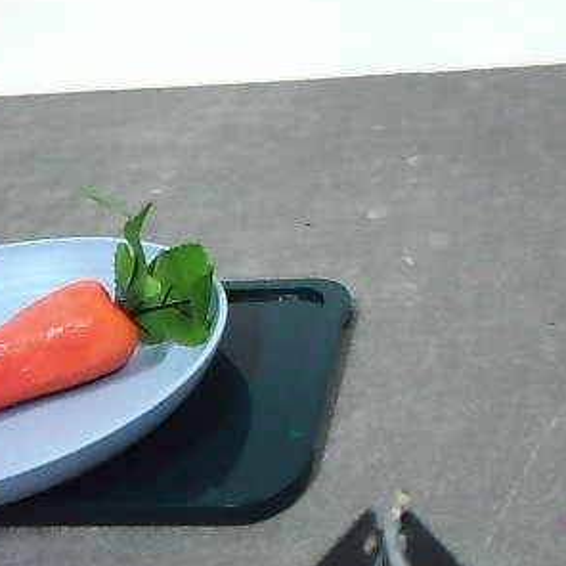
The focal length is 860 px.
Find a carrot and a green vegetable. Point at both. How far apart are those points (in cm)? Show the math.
Carrot: pixel (75, 335), depth ≈ 34.7 cm
Green vegetable: pixel (165, 293), depth ≈ 37.4 cm
Difference in the image plane ≈ 3.5 cm
Depth difference = 37.4 - 34.7 = 2.7 cm
Total distance = √(difference in the image plane² + depth difference²) = √(3.5² + 2.7²) = 4.4 cm
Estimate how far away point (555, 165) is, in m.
0.547
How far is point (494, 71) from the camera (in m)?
0.726
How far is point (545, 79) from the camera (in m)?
0.694
